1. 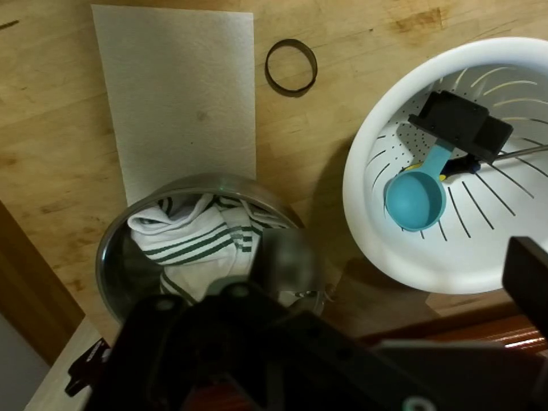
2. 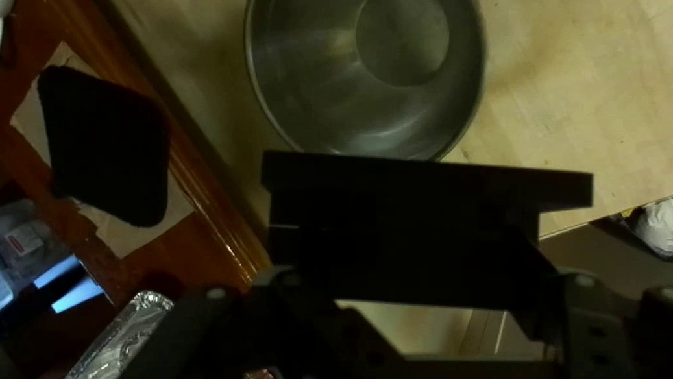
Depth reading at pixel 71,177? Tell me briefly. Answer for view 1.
595mm from the camera.
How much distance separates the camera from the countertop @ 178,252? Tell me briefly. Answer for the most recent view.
It's roughly 524mm from the lens.
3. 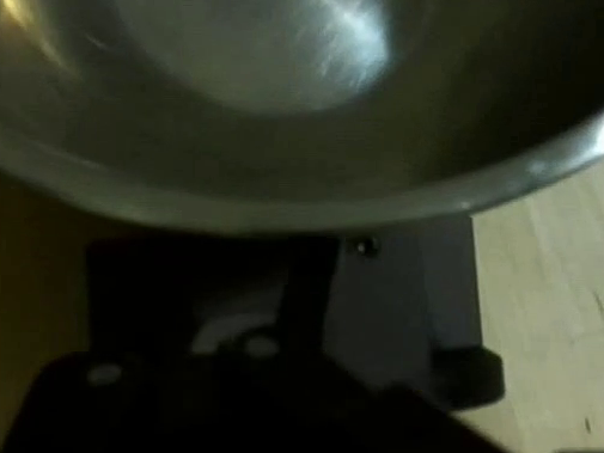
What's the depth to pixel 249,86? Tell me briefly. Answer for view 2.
It's 580mm away.
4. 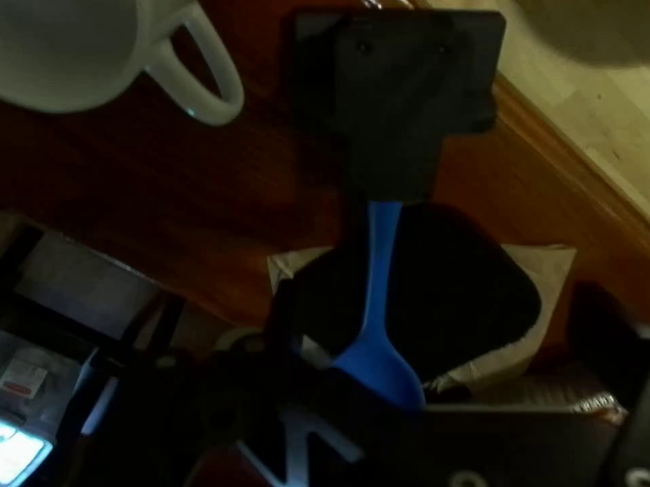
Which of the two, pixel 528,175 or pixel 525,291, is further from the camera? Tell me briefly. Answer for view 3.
Pixel 525,291 lies farther out.
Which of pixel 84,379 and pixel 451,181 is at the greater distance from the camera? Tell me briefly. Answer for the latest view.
Probably pixel 84,379.
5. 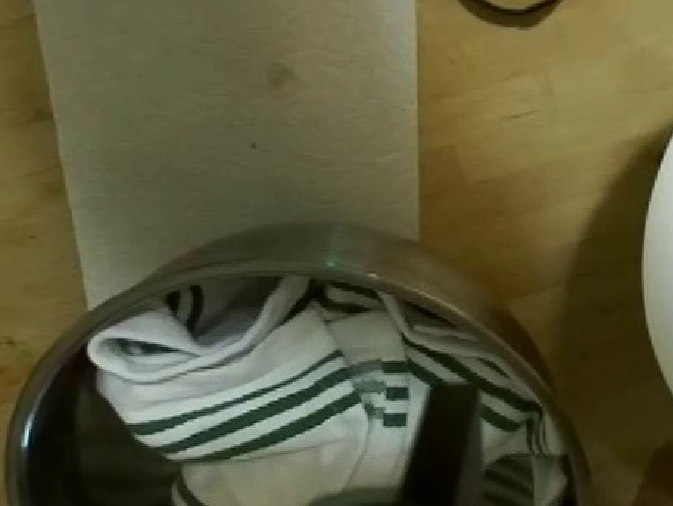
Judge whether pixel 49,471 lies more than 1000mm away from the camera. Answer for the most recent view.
No
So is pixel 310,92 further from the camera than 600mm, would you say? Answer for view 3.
No
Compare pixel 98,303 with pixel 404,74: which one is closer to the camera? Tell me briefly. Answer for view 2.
Pretty sure it's pixel 404,74.
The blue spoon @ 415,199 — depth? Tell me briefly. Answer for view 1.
Roughly 492mm.
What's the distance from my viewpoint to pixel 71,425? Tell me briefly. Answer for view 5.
Maybe 532mm.
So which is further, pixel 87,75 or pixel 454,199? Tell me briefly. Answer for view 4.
The more distant is pixel 454,199.
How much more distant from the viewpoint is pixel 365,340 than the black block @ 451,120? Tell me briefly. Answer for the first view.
The gap is 268mm.
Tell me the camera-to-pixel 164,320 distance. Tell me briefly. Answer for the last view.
Somewhere near 489mm.
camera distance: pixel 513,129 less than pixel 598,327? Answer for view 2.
No
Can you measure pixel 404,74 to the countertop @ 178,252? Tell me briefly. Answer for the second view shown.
Just about 312mm.
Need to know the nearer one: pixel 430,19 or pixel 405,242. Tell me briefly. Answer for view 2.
That's pixel 405,242.
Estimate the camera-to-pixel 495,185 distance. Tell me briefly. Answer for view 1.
Somewhere near 508mm.
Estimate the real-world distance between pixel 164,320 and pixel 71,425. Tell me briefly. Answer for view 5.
Around 81mm, point to point.
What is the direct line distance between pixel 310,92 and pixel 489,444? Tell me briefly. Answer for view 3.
My estimate is 166mm.
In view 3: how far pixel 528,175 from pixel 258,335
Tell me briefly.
About 51mm apart.
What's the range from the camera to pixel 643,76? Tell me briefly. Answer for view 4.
It's 400mm away.
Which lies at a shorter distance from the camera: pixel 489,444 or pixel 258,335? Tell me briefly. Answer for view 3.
Pixel 489,444 is closest.
